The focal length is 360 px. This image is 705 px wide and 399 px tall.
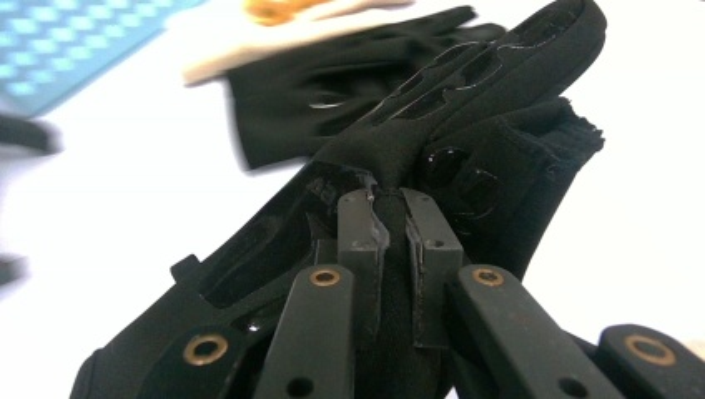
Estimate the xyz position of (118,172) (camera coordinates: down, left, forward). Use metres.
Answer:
(-0.018, 0.152, 0.234)

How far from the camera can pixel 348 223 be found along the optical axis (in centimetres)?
8.6

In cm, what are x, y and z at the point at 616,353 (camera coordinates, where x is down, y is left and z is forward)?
(2.3, -3.9, 5.3)

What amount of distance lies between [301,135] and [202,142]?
73 millimetres

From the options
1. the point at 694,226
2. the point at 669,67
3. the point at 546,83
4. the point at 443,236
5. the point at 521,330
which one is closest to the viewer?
the point at 521,330

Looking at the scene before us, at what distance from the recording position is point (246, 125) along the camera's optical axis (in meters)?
0.216

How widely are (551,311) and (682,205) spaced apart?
0.302 feet

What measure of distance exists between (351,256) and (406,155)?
51mm

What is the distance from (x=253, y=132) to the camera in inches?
8.43

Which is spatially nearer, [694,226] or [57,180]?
[694,226]

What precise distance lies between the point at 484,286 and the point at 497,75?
84mm

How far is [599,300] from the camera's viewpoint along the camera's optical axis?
164 mm

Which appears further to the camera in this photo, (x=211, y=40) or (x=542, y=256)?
(x=211, y=40)

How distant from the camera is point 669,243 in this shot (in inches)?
6.81

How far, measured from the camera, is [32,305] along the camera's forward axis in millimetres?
196

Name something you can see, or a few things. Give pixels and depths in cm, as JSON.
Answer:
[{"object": "black glove", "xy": [466, 108], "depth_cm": 11.9}]

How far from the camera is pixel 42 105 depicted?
0.869ft

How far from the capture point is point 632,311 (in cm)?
16.1
